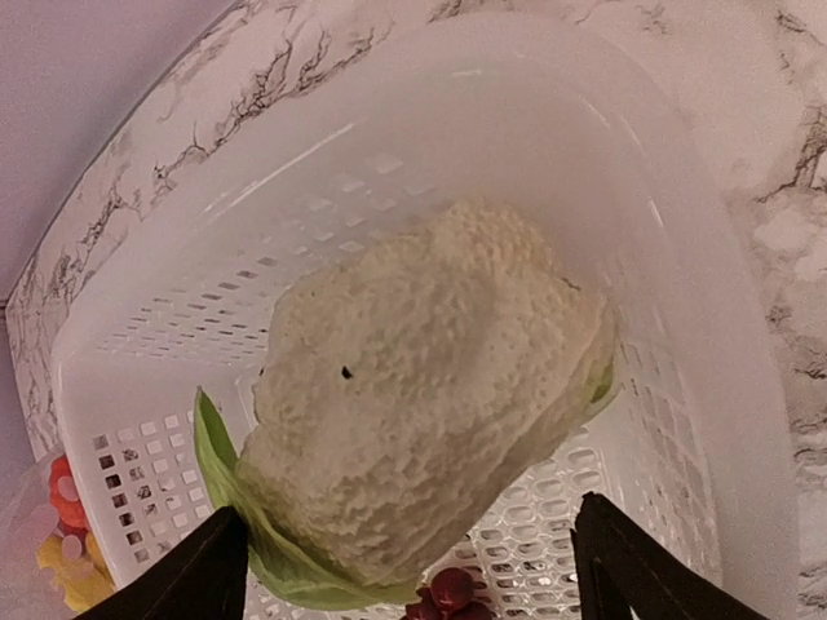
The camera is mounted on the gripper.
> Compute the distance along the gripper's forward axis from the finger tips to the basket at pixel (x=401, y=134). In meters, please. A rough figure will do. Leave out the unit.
0.03
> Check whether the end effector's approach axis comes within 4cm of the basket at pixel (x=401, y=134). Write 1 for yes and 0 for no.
0
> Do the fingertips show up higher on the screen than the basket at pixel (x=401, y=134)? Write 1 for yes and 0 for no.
0
